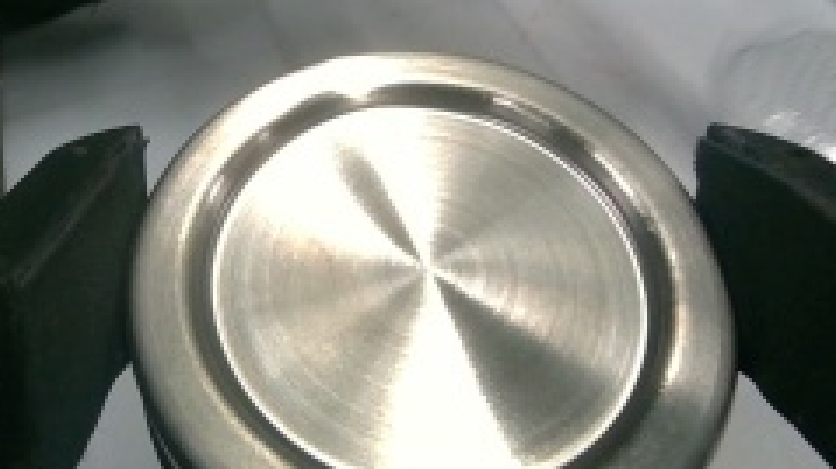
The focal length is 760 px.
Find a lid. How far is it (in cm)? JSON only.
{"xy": [424, 295], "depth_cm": 7.9}
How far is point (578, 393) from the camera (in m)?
0.074
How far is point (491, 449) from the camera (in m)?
0.070
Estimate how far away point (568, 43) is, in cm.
29.5
